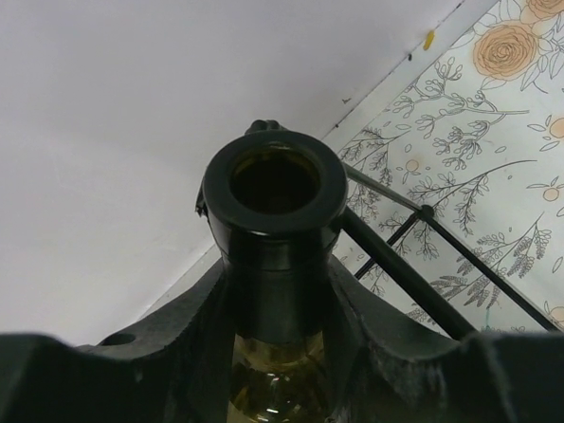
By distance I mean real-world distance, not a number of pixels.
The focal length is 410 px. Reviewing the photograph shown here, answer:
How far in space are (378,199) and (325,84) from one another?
94 millimetres

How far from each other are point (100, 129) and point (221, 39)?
80mm

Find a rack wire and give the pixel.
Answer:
[407,276]

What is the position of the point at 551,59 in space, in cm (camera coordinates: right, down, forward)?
(17.3, -9.8, 26.2)

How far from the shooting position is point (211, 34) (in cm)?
20.8

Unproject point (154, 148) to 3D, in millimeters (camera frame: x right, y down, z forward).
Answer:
(-78, -39, 251)

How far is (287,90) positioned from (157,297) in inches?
10.44

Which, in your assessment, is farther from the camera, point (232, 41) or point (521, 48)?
point (521, 48)

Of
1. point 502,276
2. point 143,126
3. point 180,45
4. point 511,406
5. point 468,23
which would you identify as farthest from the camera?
point 468,23

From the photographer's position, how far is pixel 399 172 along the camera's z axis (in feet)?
1.007

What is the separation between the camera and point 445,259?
28.3 cm

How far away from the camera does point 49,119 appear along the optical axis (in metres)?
0.196

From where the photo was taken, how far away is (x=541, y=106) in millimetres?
262

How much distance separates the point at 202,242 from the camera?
1.269ft

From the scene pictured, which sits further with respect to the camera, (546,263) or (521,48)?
(521,48)

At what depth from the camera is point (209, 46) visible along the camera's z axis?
213 mm

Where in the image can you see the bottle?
(274, 210)

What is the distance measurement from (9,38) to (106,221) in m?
0.146

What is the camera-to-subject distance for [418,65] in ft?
1.013
